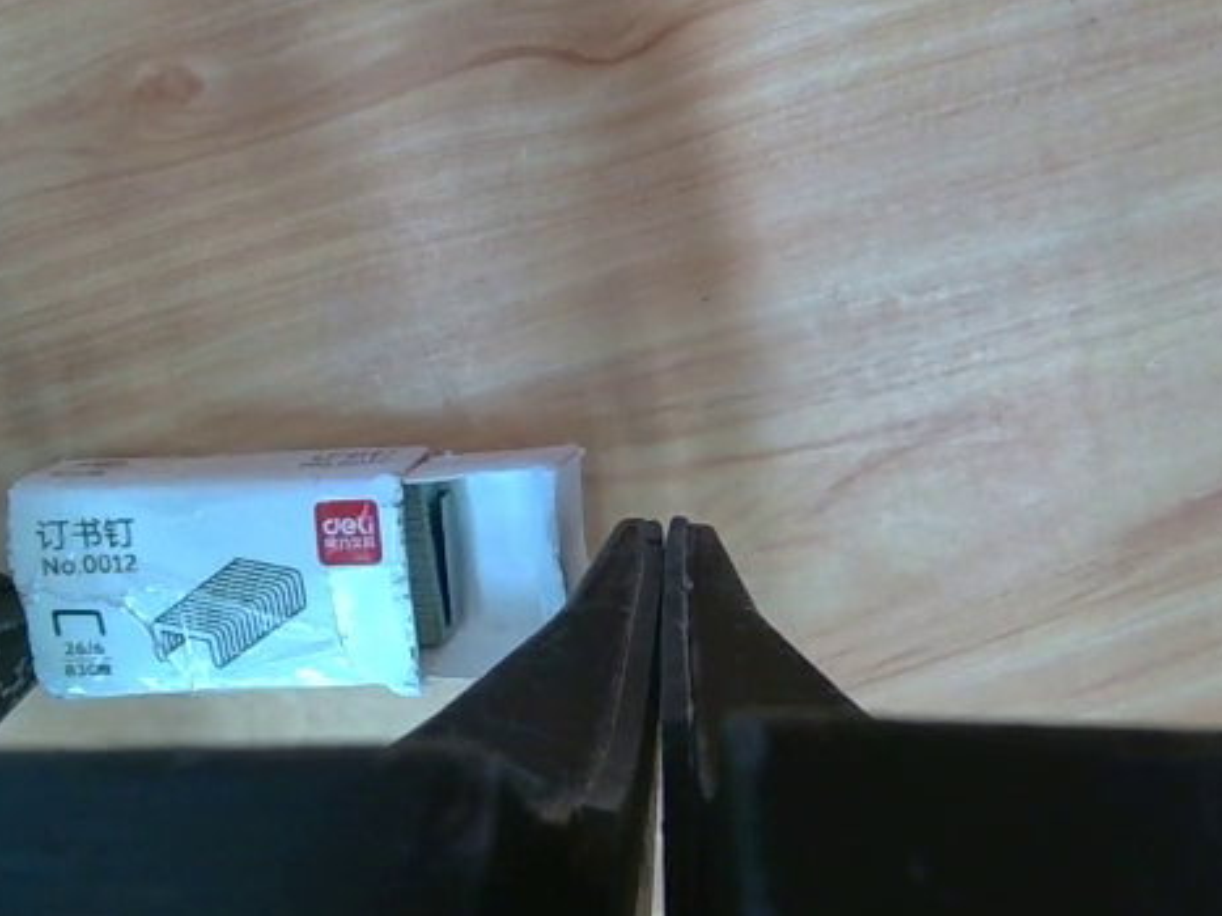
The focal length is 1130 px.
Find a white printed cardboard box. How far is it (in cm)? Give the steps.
Location: (323, 569)
Opposite edges: (296, 455), (300, 685)
Span in the image = sqrt((300 - 296)**2 + (685 - 455)**2) = 230 px
Real span ~ 3.1 cm
Depth = focal length * real span / span in the image = 1130 * 3.1 / 230 = 15.2 cm
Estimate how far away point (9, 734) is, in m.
0.176
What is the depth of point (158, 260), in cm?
15.6
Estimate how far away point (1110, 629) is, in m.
0.166
